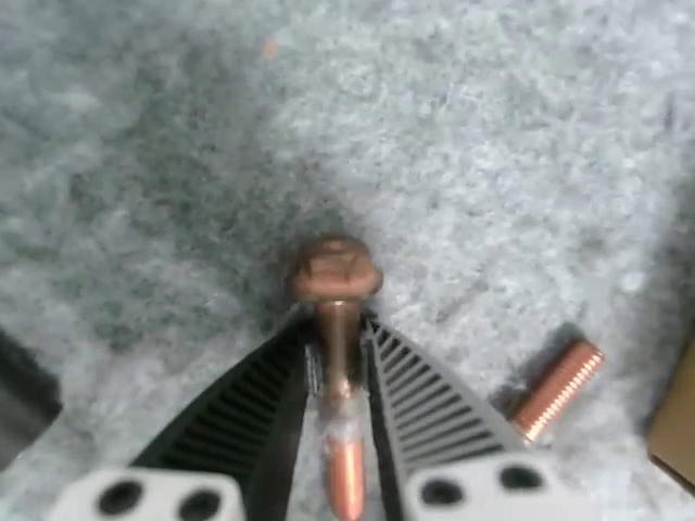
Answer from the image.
**Distance from camera: which is greater, the point at (x=86, y=202) or the point at (x=618, y=388)?**
The point at (x=618, y=388).

**Distance from camera: which is greater, the point at (x=624, y=201) or the copper-coloured bolt located at (x=335, y=294)?**
The point at (x=624, y=201).

**Distance from camera to the grey carpet located at (x=489, y=163): does it exceed 7 in? Write 1 for yes and 0 for no.**
0

**What is the direct line distance between the copper-coloured bolt located at (x=335, y=294) and the point at (x=618, y=388), in inches?**
~3.5 in.

**the depth at the point at (x=303, y=448), in inches?**
~4.8 in.

